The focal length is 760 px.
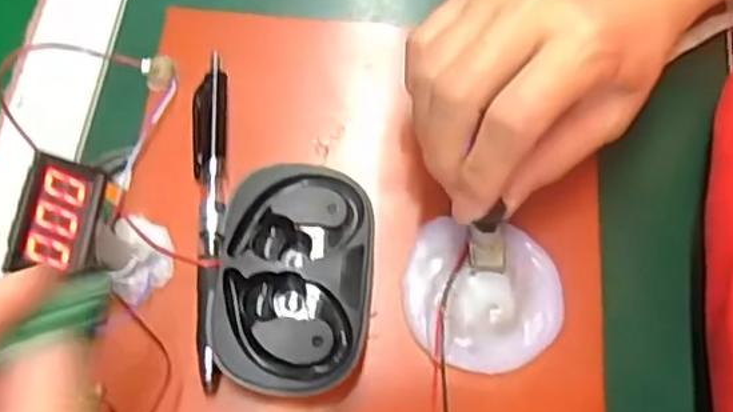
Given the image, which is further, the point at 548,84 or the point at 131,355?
the point at 131,355

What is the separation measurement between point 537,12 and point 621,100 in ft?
0.165

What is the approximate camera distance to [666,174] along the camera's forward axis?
0.355 meters

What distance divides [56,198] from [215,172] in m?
0.068

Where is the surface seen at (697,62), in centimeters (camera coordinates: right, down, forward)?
(15.4, -6.8, 36.3)

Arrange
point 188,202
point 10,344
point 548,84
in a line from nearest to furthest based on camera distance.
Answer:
point 10,344, point 548,84, point 188,202

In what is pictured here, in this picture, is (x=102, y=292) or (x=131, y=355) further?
(x=131, y=355)

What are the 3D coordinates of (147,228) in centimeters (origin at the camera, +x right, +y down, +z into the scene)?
(-9.3, 1.0, 31.7)

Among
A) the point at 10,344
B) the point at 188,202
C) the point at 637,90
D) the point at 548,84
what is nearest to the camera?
the point at 10,344

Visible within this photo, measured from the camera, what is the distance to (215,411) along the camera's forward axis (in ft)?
0.969

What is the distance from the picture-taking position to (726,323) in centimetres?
27.3

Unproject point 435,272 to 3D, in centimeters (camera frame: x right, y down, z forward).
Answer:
(2.7, 2.7, 31.1)

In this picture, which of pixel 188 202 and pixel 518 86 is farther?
pixel 188 202

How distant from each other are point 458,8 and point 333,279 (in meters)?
0.116

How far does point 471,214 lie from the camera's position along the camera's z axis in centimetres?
28.4

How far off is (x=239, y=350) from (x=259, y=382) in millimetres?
14

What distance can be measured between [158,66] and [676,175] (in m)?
0.242

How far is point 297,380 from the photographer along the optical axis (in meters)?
0.277

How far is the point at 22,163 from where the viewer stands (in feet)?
1.094

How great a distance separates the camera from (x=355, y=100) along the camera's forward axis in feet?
1.114

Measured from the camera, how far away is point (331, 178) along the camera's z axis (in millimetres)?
305

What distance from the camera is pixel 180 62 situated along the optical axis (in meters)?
0.347

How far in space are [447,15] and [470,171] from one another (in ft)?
0.220
